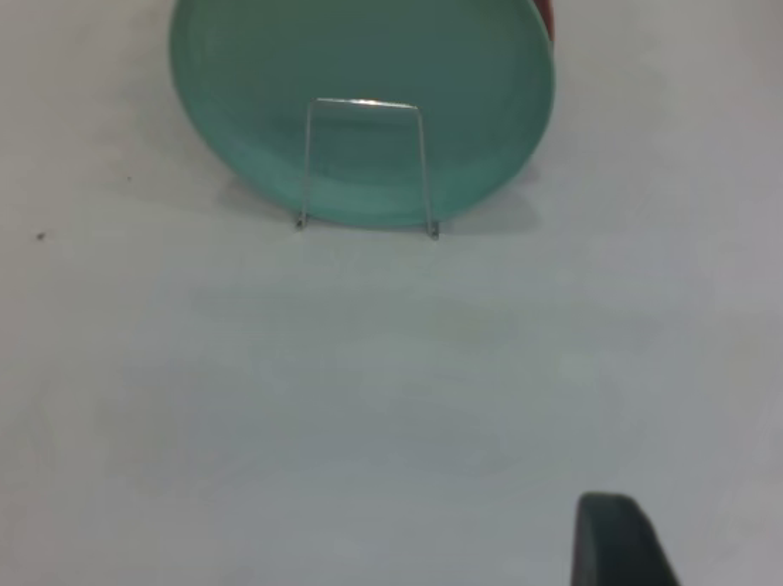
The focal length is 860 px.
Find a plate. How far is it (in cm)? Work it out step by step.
Position in the image: (361, 65)
Edges: (189, 117), (548, 117)
Apparent span = 548 - 189 = 359 px
Actual span ≈ 20.6 cm
Distance from the camera = focal length × actual span / apparent span = 860 × 20.6 / 359 = 49.3 cm
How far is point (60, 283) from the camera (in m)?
0.516
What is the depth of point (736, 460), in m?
0.461
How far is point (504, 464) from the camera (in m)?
0.458
